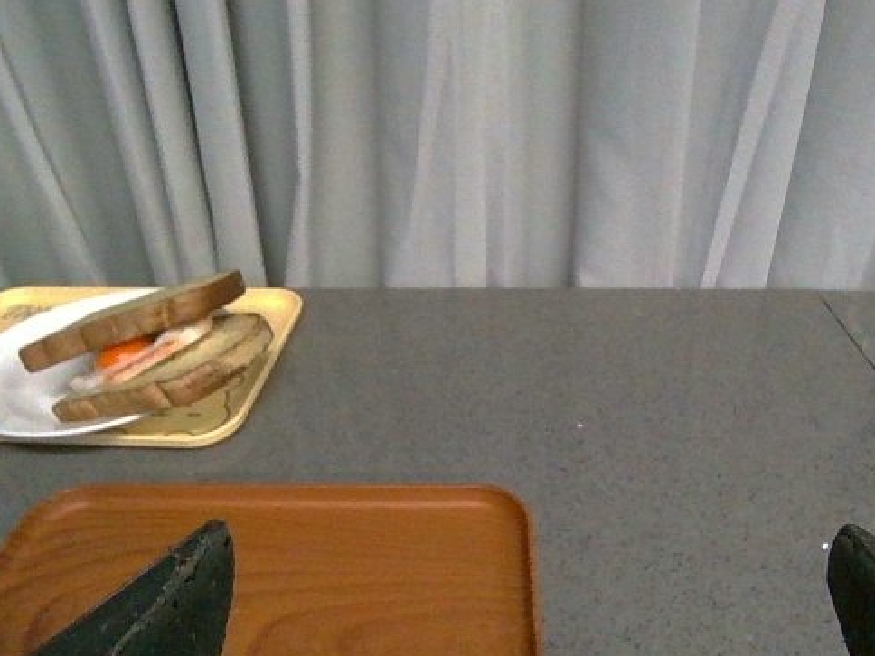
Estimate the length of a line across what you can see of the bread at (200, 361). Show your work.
True span ≈ 13.6 cm
Endpoints: (91, 420), (268, 326)
Apparent span = √((268 − 91)² + (420 − 326)²) = 200 px
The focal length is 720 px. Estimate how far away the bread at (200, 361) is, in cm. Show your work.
Depth = focal length × true span / apparent span = 720 × 13.6 / 200 = 49.0 cm
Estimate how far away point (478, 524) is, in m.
0.44
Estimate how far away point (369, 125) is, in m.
0.63
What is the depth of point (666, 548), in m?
0.42
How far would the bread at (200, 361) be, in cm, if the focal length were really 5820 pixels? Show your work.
Depth = focal length × true span / apparent span = 5820 × 13.6 / 200 = 395.8 cm
